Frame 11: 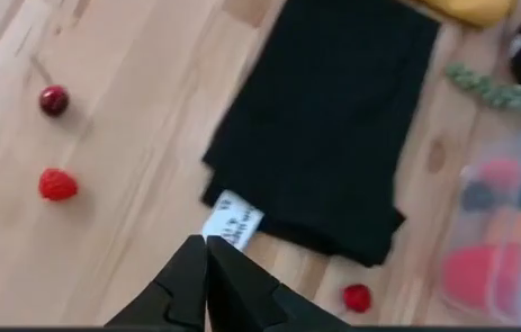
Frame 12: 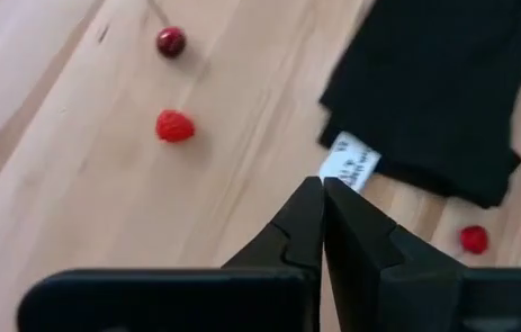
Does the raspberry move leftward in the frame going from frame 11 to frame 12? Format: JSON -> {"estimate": "no"}
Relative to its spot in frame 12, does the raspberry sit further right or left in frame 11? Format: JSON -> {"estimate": "left"}
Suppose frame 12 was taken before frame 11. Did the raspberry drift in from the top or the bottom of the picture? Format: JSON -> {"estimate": "the top"}
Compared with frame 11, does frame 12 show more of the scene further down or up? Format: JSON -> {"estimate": "down"}
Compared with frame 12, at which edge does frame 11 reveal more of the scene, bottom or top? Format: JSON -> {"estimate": "top"}
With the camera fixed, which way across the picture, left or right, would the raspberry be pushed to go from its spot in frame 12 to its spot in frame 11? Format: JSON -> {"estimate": "left"}
